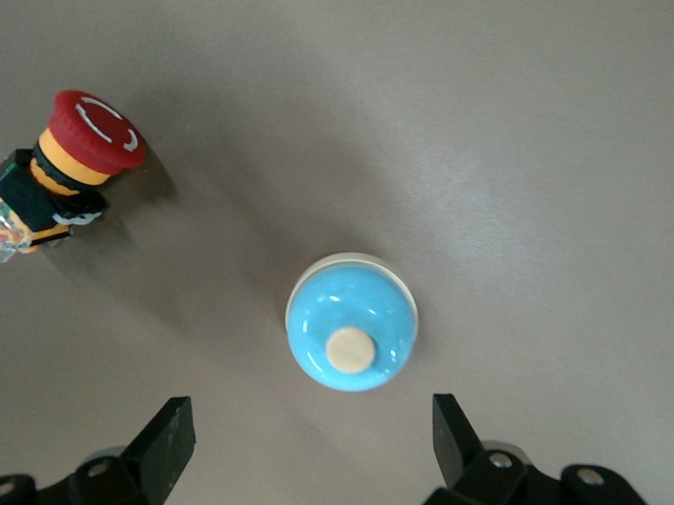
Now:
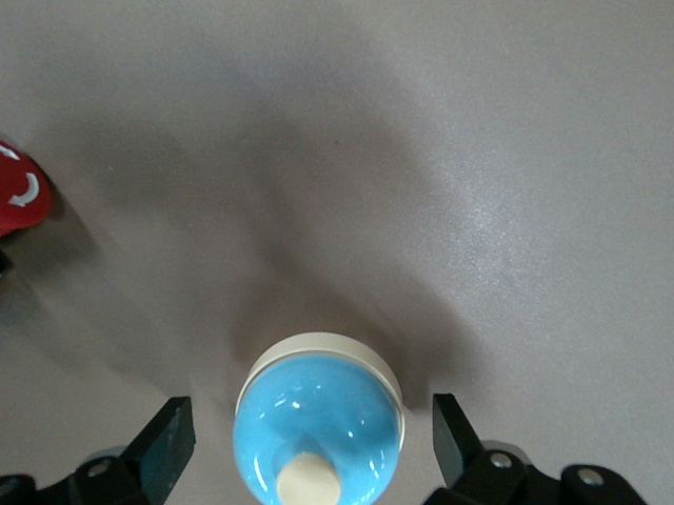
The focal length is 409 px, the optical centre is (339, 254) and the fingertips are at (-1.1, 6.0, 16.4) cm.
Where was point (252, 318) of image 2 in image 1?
[294, 245]
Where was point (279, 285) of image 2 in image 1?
[315, 217]
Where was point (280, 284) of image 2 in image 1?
[316, 216]
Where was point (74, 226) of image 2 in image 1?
[159, 173]
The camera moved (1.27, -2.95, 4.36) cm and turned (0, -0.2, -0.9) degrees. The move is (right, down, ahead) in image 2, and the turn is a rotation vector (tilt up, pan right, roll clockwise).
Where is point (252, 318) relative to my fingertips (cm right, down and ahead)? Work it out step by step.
Same point in image 1: (294, 245)
Lens distortion: small
With the camera's turn undone = (294, 245) rotated by (0, 0.2, 0.9) degrees = (296, 244)
Parallax in y = 244 - 318 = -74 px
Pixels from centre = 244 - 254 = -10 px
Depth = (focal length · move down - pixels from centre · move ahead) / parallax = (409 · (-2.95) - (-10) · 4.36) / (-74) = (-1206.55 - (-43.6)) / (-74) = -1162.95 / (-74) = 15.7 cm
Right of the camera = (x - centre x) · depth / focal length = (252 - 339) · 15.7 / 409 = -3.3 cm
Down from the camera = (y - centre y) · depth / focal length = (318 - 254) · 15.7 / 409 = 2.5 cm
Offset = (right, down, depth) - fingertips = (-3.3, 2.5, 15.7) - (-1.1, 6.0, 16.4) = (-2.2, -3.5, -0.7) cm
Would closing now pinch that exact spot? no
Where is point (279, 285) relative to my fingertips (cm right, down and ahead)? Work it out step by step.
Same point in image 1: (315, 217)
Lens distortion: small
With the camera's turn undone = (315, 217) rotated by (0, 0.2, 0.9) degrees = (317, 217)
Parallax in y = 217 - 285 = -68 px
Pixels from centre = 217 - 254 = -37 px
Depth = (focal length · move down - pixels from centre · move ahead) / parallax = (409 · (-2.95) - (-37) · 4.36) / (-68) = (-1206.55 - (-161.32)) / (-68) = -1045.23 / (-68) = 15.4 cm
Right of the camera = (x - centre x) · depth / focal length = (279 - 339) · 15.4 / 409 = -2.3 cm
Down from the camera = (y - centre y) · depth / focal length = (285 - 254) · 15.4 / 409 = 1.2 cm
Offset = (right, down, depth) - fingertips = (-2.3, 1.2, 15.4) - (-1.1, 6.0, 16.4) = (-1.2, -4.8, -1.0) cm
Would closing now pinch that exact spot? no
